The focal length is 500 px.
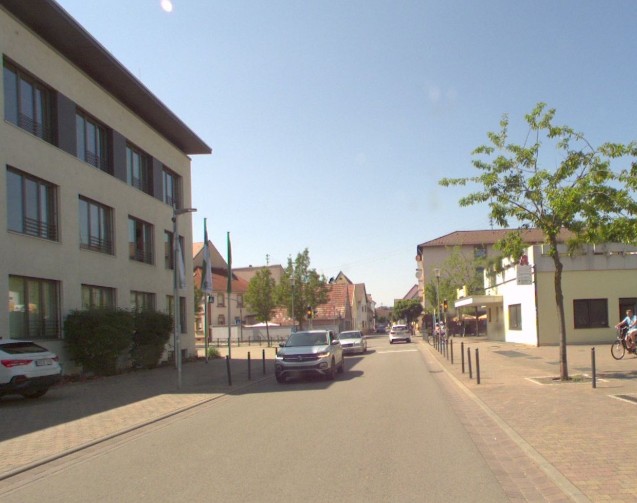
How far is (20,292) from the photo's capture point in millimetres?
17470

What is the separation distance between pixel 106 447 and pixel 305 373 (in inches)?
302

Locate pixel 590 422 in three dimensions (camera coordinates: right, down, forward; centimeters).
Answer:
(397, 243, 649)

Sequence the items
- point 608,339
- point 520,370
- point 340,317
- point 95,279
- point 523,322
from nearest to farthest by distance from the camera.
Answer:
1. point 520,370
2. point 95,279
3. point 608,339
4. point 523,322
5. point 340,317

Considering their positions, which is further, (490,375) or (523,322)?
(523,322)

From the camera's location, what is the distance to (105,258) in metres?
21.4

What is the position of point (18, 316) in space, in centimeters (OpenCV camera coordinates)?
(-981, 230, 1851)

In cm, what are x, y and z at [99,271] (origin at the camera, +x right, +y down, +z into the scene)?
(-819, 88, 2104)

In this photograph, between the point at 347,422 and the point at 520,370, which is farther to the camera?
the point at 520,370

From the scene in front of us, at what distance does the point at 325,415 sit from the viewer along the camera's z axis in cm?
855

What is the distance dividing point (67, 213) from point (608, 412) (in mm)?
18436

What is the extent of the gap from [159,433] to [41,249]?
39.3 ft

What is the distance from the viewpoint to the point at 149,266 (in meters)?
25.0

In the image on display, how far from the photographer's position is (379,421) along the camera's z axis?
25.2 feet

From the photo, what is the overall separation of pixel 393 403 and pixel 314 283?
29.3m

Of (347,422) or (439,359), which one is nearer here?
(347,422)

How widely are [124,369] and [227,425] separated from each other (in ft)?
43.0

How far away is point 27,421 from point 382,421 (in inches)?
270

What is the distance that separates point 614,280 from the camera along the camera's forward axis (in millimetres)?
24295

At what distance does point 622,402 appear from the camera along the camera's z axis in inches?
314

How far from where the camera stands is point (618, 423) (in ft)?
20.7

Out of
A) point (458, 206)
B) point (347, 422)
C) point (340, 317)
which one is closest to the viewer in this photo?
point (347, 422)

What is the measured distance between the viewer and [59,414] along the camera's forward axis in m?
10.7
